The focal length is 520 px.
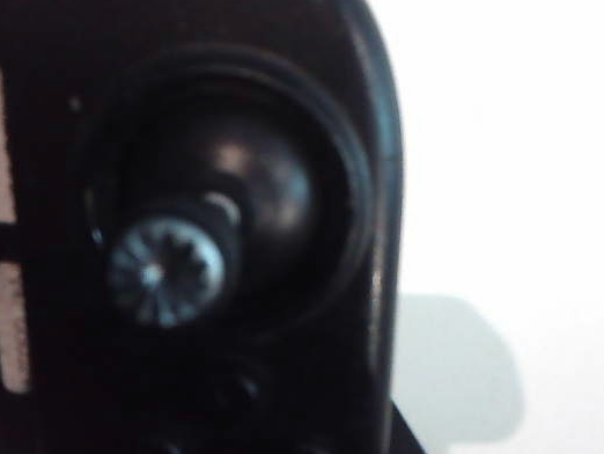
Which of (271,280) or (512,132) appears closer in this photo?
(271,280)

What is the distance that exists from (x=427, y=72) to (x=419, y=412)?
0.075 metres

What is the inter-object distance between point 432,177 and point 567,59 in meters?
0.030

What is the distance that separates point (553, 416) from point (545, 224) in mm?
46

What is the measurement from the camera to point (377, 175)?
0.196 feet

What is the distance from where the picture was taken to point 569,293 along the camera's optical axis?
105 millimetres

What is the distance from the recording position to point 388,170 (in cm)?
6.0

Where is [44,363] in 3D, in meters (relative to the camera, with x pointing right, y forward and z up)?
(-0.033, 0.070, -0.018)

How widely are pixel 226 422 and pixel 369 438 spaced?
1.9 cm

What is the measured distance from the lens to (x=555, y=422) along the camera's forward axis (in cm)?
11.7

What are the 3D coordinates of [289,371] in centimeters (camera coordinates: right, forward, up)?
(-0.1, 6.5, -1.8)

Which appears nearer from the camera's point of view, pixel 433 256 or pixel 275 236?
pixel 275 236

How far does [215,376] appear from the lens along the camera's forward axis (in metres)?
0.065

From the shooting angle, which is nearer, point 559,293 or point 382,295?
point 382,295

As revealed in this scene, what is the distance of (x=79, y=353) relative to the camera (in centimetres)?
6.7

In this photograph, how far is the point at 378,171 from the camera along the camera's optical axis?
0.196ft

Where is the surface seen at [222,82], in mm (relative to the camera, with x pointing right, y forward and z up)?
(-9, 56, 15)

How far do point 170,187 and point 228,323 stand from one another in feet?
0.057

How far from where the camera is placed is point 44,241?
0.062m

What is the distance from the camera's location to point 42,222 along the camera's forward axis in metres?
0.061

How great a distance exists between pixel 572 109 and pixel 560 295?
37 mm
